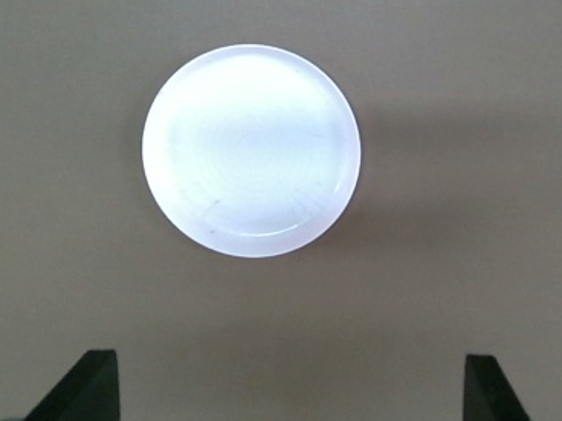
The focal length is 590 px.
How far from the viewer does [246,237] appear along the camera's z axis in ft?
1.764

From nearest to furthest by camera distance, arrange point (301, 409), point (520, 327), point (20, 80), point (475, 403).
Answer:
point (475, 403)
point (20, 80)
point (520, 327)
point (301, 409)

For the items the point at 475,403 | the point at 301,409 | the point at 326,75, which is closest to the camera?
the point at 475,403

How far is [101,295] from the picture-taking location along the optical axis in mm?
570

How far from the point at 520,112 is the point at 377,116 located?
4.92 inches

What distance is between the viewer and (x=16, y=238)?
559mm

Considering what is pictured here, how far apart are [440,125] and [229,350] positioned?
11.27 inches

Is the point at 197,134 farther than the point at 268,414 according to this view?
No

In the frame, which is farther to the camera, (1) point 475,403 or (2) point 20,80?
(2) point 20,80

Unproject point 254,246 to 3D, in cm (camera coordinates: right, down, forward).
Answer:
(-2.3, 3.1, 53.6)

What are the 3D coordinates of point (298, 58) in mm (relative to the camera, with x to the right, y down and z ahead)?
(15, -126, 481)

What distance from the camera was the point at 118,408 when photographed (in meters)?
0.168

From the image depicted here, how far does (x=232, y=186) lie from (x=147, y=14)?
0.537 ft

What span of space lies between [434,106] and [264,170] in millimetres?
158

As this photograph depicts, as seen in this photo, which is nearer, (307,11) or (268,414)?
(307,11)

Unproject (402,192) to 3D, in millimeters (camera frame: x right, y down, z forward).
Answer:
(109, -16, 524)

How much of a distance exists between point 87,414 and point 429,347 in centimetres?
46.7

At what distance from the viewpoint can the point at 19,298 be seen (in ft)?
1.889

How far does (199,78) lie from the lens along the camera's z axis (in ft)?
1.640

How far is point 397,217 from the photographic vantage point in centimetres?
53.0

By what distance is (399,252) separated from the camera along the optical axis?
539 mm

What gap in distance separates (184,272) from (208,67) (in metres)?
0.189

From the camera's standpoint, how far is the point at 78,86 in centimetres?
51.6
